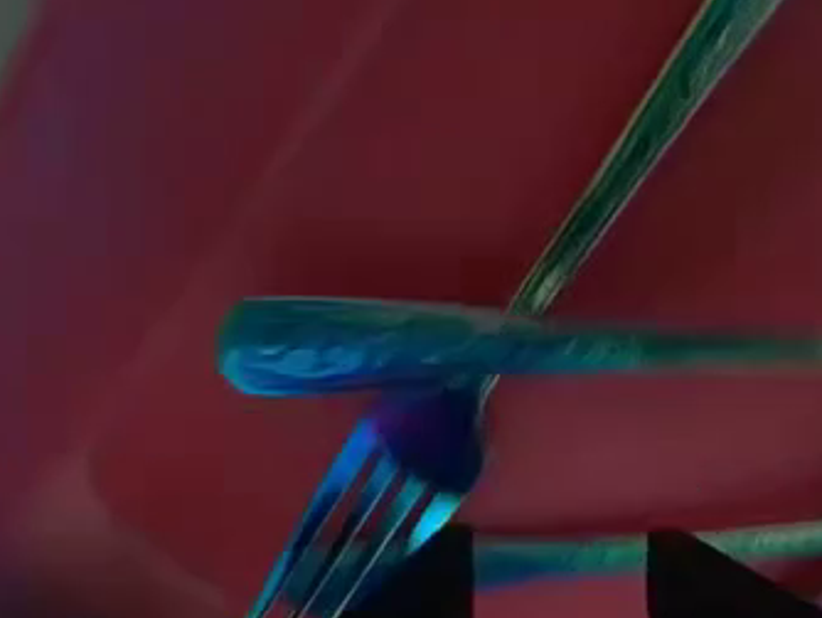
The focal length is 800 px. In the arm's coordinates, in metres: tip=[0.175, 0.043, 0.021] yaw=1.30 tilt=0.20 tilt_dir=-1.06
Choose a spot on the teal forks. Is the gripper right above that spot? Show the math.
Teal forks: pixel (623, 350)
Where the gripper would land: (592, 433)
Gap right in the image ≈ 0.004 m
Gap up in the image ≈ 0.017 m
Image right, in the arm's axes = (cos(yaw), sin(yaw)) = (cos(1.30), sin(1.30)) = (0.267, 0.964)
Image up, in the arm's axes = (-sin(yaw), cos(yaw)) = (-0.964, 0.267)
Move = gap right * image right + gap up * image up = 0.004 * (0.267, 0.964) + 0.017 * (-0.964, 0.267) = (-0.015, 0.008) m
Target = tip + move = (0.175, 0.043) + (-0.015, 0.008) = (0.160, 0.051) m
Distance to move = sqrt((-0.015)^2 + 0.008^2) = 0.017 m
Lined up (within 0.02 m)? 0.017 < 0.02, so yes
